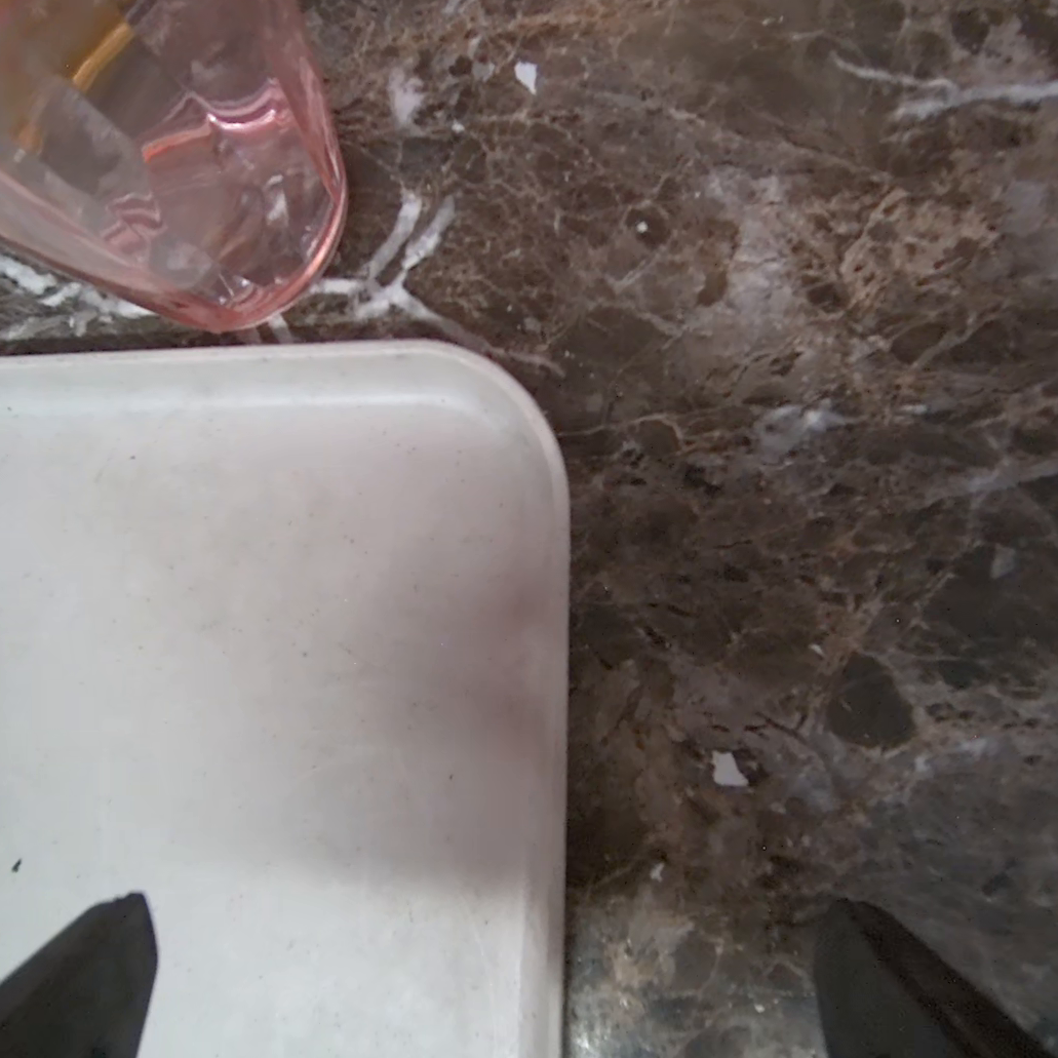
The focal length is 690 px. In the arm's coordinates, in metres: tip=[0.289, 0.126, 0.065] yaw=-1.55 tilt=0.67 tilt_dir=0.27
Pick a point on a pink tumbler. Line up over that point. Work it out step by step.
Pink tumbler: pixel (100, 100)
Going straight down, the gripper lands at: (525, 855)
Offset right in the picture ≈ -0.051 m
Offset up in the picture ≈ 0.108 m
Picture right, in the arm's axes = (cos(yaw), sin(yaw)) = (cos(-1.55), sin(-1.55)) = (0.021, -1.000)
Picture up, in the arm's axes = (-sin(yaw), cos(yaw)) = (1.000, 0.021)
Move = offset right · picture right + offset up · picture up = -0.051 · (0.021, -1.000) + 0.108 · (1.000, 0.021) = (0.107, 0.053) m
New position = tip + move = (0.289, 0.126) + (0.107, 0.053) = (0.396, 0.179) m
Distance to move = √(0.107² + 0.053²) = 0.119 m
Lined up before the move (within 0.02 m)? 0.119 ≥ 0.02, so no
